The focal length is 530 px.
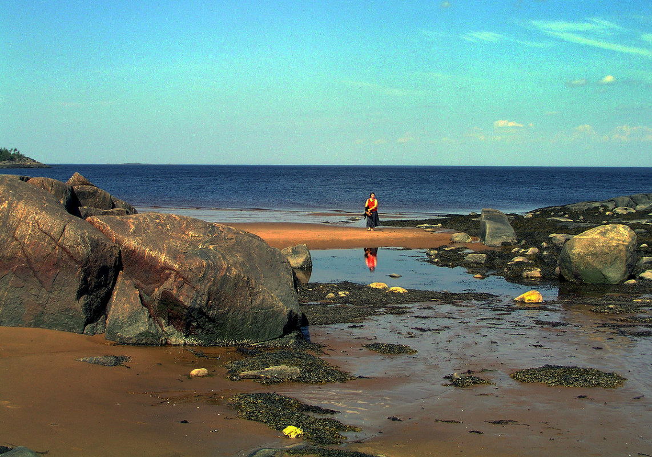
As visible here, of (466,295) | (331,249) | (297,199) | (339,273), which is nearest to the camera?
(466,295)

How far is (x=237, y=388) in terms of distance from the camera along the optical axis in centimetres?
663

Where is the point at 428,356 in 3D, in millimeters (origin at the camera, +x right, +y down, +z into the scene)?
(1586, 1988, 8195)

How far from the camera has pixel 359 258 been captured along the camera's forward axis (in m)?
18.0

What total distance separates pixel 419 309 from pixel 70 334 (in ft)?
22.0

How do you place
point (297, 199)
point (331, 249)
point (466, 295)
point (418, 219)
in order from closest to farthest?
1. point (466, 295)
2. point (331, 249)
3. point (418, 219)
4. point (297, 199)

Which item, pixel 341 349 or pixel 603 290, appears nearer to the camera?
pixel 341 349

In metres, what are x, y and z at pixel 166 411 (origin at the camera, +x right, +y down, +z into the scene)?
(-1.72, 1.98, 5.71)

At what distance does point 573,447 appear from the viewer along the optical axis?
5328mm

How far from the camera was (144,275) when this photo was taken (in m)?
8.02

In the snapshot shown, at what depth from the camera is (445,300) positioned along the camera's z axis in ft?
39.6

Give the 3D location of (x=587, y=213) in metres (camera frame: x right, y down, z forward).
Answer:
(16.16, -0.92, 32.75)

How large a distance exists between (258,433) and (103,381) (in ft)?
7.49

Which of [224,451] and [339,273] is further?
[339,273]

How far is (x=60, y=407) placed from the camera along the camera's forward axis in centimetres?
555

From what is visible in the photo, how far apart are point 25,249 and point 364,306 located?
656cm

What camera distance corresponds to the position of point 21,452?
416 centimetres

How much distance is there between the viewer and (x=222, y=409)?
19.3 ft

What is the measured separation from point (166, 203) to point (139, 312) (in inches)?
1670

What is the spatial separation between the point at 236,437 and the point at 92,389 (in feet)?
6.76

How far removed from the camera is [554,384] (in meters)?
7.07

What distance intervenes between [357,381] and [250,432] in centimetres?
211

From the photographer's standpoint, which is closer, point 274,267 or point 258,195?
point 274,267
